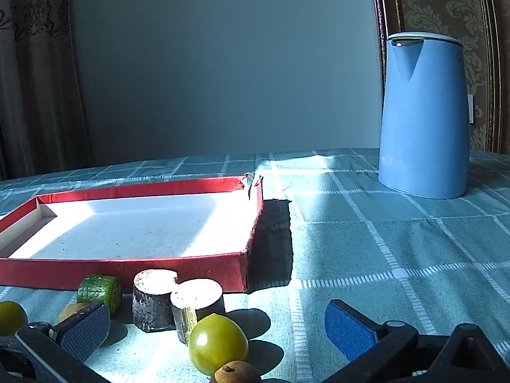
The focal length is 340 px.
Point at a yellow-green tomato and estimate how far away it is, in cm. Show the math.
Location: (217, 342)
Edges: (189, 355), (241, 330)
Size in pixels = √((241 - 189)² + (355 - 330)²) = 58 px
Actual size ≈ 3.2 cm
Depth = focal length · actual size / size in pixels = 340 · 3.2 / 58 = 18.8 cm
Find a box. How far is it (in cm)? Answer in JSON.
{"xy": [195, 229], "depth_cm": 36.8}
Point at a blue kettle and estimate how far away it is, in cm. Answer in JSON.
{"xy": [425, 110], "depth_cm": 36.8}
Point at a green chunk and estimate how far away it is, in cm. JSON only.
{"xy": [96, 288], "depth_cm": 23.3}
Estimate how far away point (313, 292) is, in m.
0.244
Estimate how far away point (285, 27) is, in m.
0.986
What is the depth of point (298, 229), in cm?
34.3
